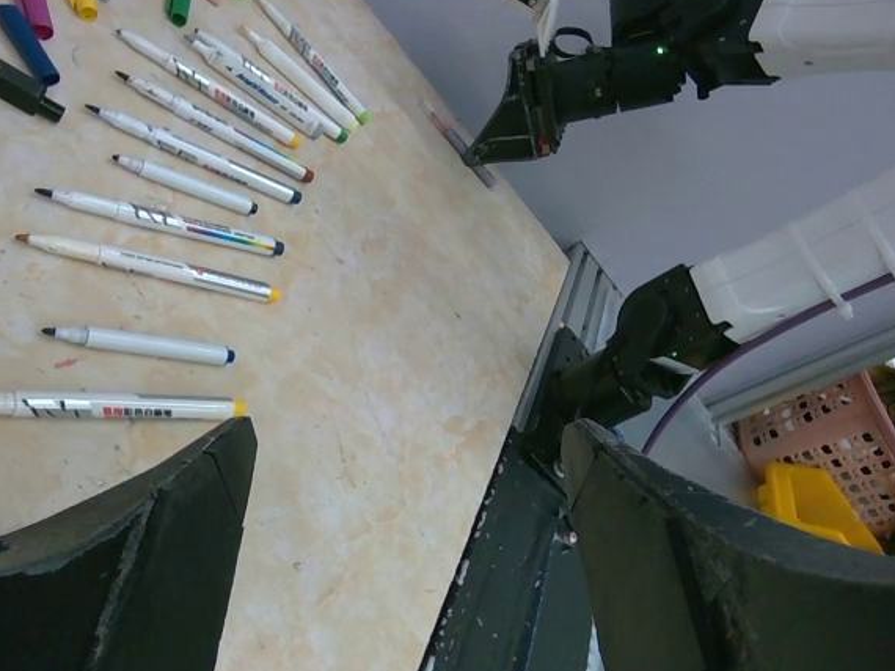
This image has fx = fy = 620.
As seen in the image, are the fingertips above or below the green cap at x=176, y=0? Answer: below
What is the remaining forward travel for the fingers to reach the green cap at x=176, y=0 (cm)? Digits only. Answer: 37.0
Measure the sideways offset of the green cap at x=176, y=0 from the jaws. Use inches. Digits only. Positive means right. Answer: -6.4
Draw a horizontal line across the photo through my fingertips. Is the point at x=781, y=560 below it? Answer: yes
